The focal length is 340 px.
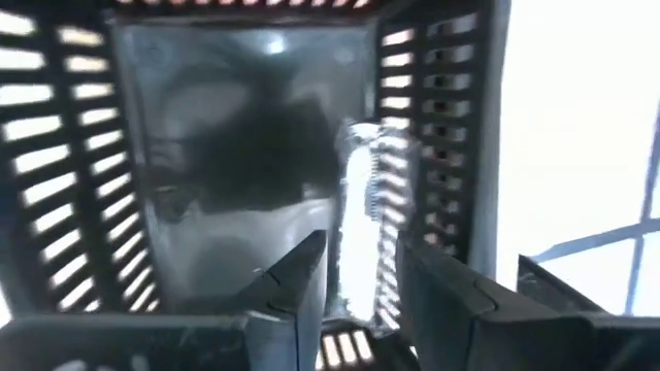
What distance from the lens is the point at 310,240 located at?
96mm

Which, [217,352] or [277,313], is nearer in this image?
[217,352]

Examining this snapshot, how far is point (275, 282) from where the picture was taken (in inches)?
2.74

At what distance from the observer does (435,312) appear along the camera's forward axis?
7.4 cm

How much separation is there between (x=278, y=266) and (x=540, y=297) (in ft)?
0.629

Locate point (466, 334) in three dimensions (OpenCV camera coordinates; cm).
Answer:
(2.5, 2.7, 6.1)

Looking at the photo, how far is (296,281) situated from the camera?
0.070 metres

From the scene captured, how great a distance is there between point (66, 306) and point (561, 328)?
0.483 ft

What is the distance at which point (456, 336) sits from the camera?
0.214 feet

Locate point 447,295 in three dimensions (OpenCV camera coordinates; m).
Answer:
(0.024, 0.022, 0.068)

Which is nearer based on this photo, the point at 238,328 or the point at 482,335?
the point at 238,328

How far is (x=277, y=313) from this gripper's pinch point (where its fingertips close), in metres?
0.056

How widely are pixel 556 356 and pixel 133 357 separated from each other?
0.162 feet

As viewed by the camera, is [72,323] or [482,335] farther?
[482,335]

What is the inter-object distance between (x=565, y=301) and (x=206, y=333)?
223 mm

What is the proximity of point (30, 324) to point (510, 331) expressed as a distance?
0.198 feet

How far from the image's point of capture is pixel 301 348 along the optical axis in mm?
66

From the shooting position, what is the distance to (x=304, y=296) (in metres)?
0.065

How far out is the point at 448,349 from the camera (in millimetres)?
69

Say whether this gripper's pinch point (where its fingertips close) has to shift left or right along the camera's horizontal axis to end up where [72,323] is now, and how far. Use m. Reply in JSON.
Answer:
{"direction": "left", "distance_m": 0.038}

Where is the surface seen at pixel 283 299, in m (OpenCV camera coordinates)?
(-0.009, 0.021, 0.063)

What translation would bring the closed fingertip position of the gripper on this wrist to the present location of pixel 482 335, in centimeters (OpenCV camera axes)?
(1.5, 0.7, -5.3)

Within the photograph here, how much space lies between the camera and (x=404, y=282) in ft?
0.312
